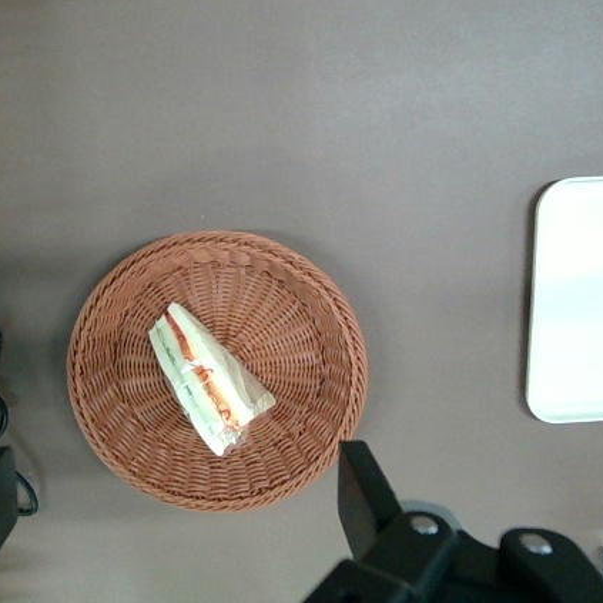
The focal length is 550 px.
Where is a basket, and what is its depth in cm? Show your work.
Location: (263, 300)
Opposite edges: (69, 372), (367, 372)
Size in the image = 367 - 69 = 298 px
Physical size ~ 29.0 cm
Depth = focal length * physical size / size in the image = 550 * 29.0 / 298 = 53.5 cm
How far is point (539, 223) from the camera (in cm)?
55.8
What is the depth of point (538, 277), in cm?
57.0
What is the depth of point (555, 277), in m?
0.57
